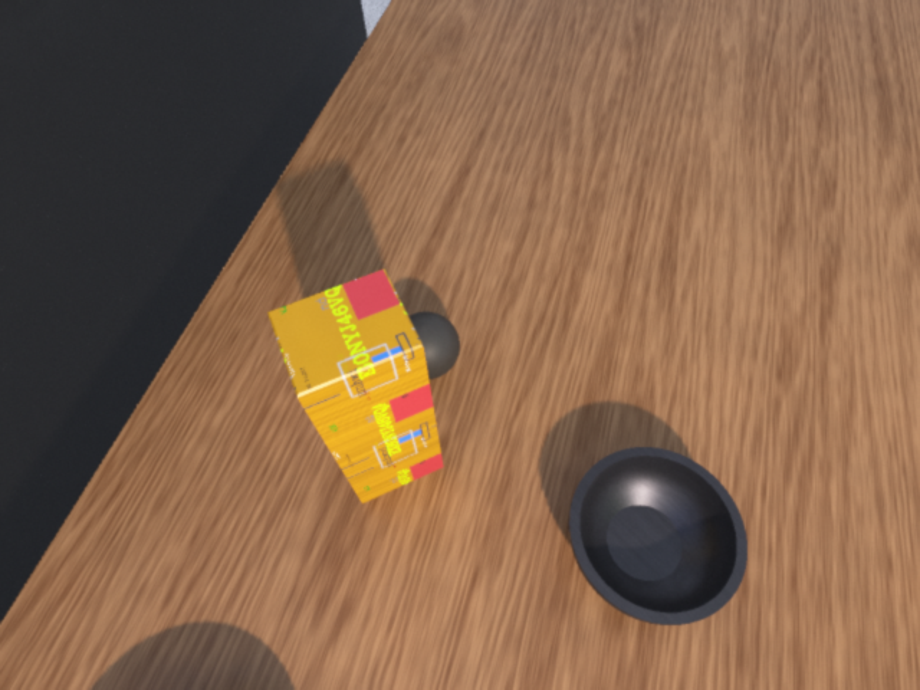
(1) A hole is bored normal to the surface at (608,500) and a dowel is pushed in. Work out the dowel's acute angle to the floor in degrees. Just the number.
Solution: 53
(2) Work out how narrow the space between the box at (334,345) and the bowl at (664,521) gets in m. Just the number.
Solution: 0.070
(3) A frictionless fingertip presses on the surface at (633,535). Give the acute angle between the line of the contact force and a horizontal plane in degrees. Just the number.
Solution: 90
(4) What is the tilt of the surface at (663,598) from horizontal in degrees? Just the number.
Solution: 42
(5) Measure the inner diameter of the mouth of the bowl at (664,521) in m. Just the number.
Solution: 0.072
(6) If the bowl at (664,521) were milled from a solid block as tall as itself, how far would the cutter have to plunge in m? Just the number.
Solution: 0.026
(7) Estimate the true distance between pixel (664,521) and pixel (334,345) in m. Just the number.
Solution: 0.198
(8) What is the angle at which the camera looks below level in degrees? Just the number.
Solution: 59
